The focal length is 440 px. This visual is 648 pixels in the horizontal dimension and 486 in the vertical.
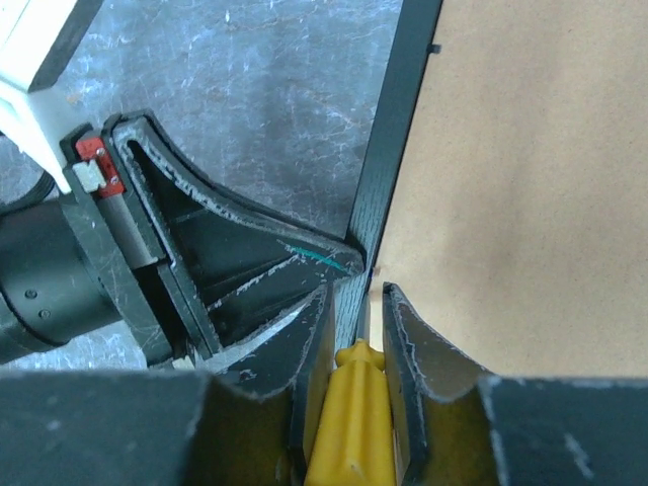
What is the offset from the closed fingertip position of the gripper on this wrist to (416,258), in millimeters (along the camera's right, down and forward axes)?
(35, -9, 69)

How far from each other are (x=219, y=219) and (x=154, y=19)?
202mm

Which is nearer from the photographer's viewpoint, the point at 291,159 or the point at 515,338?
the point at 515,338

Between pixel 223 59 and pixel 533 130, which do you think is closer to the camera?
pixel 533 130

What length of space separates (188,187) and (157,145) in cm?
1.8

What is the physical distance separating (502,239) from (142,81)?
263mm

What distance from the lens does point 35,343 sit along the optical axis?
0.172 metres

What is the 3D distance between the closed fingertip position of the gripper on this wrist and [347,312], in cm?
3.6

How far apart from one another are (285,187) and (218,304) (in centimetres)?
10.1

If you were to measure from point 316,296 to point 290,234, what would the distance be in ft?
0.246

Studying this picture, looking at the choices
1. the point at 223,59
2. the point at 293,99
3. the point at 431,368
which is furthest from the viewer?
the point at 223,59

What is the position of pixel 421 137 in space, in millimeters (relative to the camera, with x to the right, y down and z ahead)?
(49, -53, 215)

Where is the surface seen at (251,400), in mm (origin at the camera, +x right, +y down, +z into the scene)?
(-5, 12, 33)

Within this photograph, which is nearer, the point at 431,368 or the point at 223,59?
the point at 431,368

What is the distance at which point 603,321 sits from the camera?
0.603 feet

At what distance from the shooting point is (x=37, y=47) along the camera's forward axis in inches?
5.59

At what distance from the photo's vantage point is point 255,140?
0.278 metres

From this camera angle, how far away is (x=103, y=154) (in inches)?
6.18

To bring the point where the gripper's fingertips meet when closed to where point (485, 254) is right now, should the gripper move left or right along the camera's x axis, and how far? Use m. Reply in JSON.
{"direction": "right", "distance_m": 0.066}

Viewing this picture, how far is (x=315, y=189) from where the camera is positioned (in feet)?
0.861

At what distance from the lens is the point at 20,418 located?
0.113 feet

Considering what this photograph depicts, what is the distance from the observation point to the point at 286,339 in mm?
90

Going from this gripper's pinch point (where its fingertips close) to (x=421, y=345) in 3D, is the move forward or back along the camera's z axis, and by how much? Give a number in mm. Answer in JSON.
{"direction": "back", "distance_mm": 60}

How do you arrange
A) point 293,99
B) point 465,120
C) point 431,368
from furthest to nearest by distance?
point 293,99 → point 465,120 → point 431,368

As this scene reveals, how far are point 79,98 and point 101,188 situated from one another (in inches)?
9.02

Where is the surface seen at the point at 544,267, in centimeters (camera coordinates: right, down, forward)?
(10.2, 1.1, 19.3)

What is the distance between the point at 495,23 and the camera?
19.8 cm
